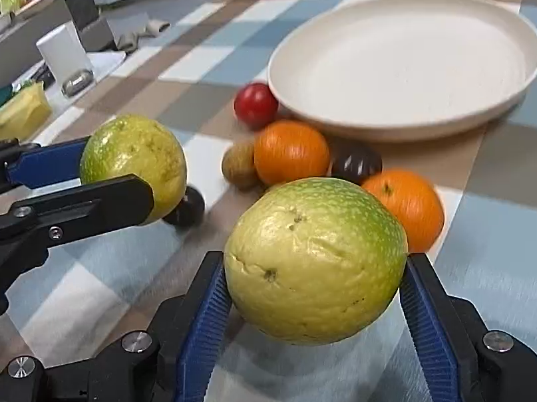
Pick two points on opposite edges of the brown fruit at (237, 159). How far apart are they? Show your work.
Physical span ≈ 2.9 cm
Opposite edges: (235, 142), (242, 189)
Apparent span = sqrt((242 - 235)^2 + (189 - 142)^2) = 48 px
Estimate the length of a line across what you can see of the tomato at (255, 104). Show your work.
Physical span ≈ 3.3 cm
Opposite edges: (236, 117), (273, 94)
Apparent span = sqrt((273 - 236)^2 + (117 - 94)^2) = 44 px
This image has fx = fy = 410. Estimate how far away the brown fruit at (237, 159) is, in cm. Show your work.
Depth = focal length * physical span / apparent span = 410 * 2.9 / 48 = 24.8 cm
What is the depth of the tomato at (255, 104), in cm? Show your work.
Depth = focal length * physical span / apparent span = 410 * 3.3 / 44 = 30.8 cm
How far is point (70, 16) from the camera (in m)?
1.308
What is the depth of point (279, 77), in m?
0.305
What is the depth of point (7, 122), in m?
0.620
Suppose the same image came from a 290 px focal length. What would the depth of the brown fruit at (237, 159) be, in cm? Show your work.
Depth = focal length * physical span / apparent span = 290 * 2.9 / 48 = 17.5 cm
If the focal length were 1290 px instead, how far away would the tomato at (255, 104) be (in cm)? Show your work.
Depth = focal length * physical span / apparent span = 1290 * 3.3 / 44 = 96.8 cm
